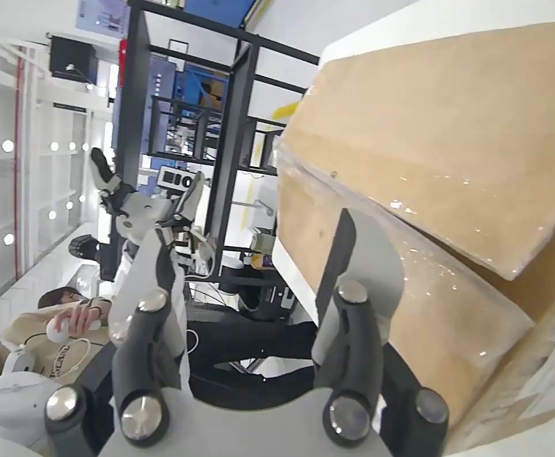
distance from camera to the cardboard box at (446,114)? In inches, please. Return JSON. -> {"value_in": 6.7}
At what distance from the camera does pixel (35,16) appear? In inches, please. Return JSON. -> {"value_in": 107.5}
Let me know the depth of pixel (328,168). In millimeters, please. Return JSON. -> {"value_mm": 260}
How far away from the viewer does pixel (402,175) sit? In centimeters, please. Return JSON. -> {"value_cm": 18.3}
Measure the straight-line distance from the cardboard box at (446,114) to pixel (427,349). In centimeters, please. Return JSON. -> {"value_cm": 14.2}
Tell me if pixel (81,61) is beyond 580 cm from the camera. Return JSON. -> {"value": false}
